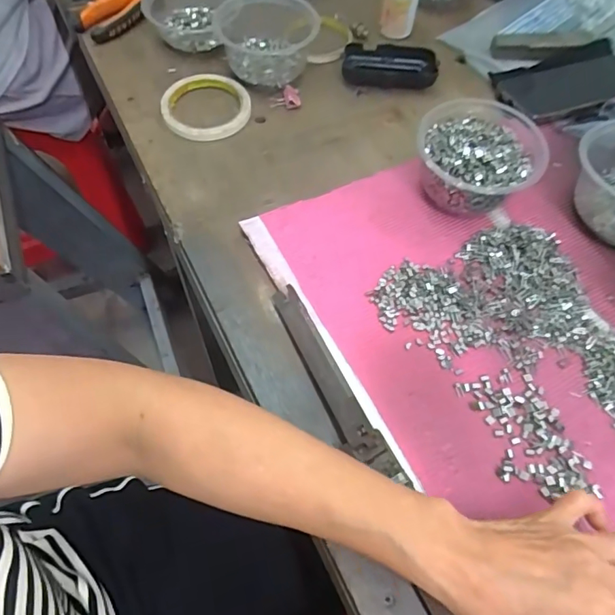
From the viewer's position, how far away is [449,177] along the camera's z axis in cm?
44.5

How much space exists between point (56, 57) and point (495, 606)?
0.95m

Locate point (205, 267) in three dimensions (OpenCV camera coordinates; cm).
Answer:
(-9.5, -3.7, 46.2)

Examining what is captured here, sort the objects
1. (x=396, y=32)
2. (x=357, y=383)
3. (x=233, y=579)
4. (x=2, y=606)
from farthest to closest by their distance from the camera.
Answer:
(x=396, y=32), (x=233, y=579), (x=357, y=383), (x=2, y=606)

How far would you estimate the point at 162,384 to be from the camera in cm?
31.2

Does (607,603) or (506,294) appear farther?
(506,294)

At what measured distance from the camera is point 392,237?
0.47 meters

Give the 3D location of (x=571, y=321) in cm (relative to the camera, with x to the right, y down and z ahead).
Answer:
(22.6, 1.2, 42.5)

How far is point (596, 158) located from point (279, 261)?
368mm

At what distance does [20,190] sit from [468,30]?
0.68 meters

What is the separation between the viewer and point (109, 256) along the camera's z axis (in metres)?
0.98

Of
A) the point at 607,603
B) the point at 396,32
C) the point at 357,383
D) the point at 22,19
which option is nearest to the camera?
the point at 607,603

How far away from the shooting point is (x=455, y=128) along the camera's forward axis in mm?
463

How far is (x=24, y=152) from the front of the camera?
0.70 m

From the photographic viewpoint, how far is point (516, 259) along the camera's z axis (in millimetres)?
454

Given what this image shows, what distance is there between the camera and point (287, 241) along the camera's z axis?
18.10 inches

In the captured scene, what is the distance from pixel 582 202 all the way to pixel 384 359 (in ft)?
0.84

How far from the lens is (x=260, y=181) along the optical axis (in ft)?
1.67

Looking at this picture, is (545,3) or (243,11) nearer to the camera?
(243,11)

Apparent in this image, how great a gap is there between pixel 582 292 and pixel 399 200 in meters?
0.18

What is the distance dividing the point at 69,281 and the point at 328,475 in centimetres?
90.7

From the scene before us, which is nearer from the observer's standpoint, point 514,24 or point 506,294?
point 506,294

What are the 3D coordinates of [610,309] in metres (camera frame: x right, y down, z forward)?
(0.268, 0.002, 0.440)
